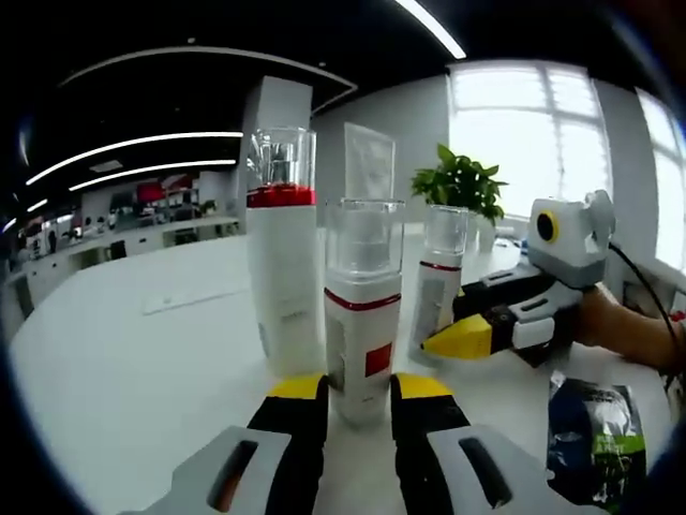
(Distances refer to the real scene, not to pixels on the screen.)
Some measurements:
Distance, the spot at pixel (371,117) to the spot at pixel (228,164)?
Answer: Approx. 3.324 meters.
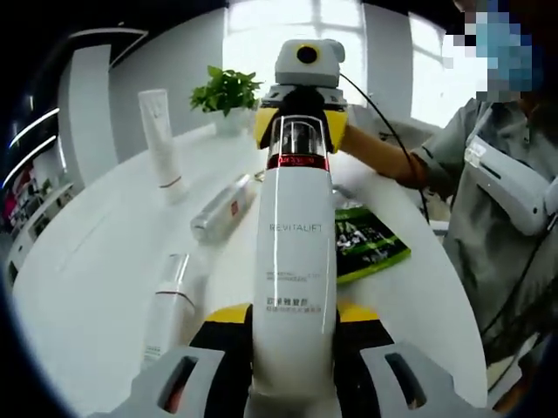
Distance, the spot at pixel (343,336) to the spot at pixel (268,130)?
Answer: Approx. 0.141 meters.
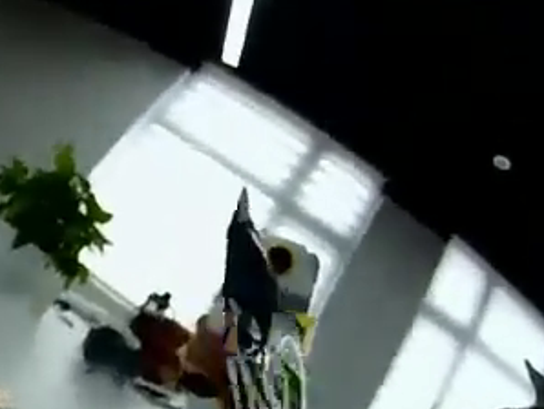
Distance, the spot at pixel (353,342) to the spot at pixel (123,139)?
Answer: Approx. 2.090 meters.
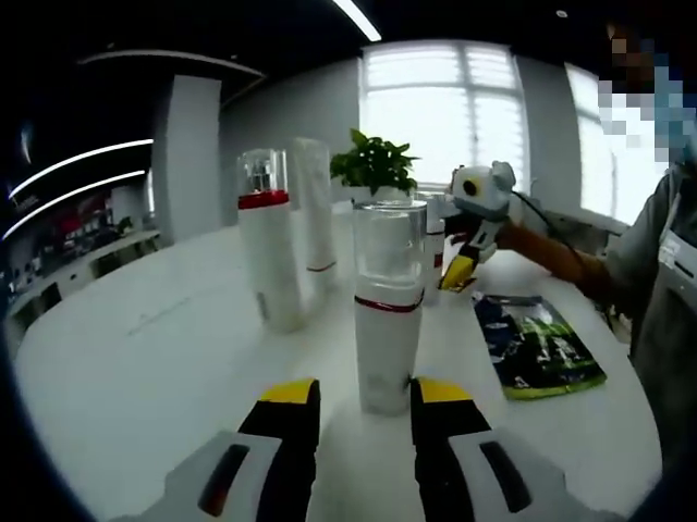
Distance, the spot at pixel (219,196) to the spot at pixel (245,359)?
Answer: Approx. 2.896 meters.
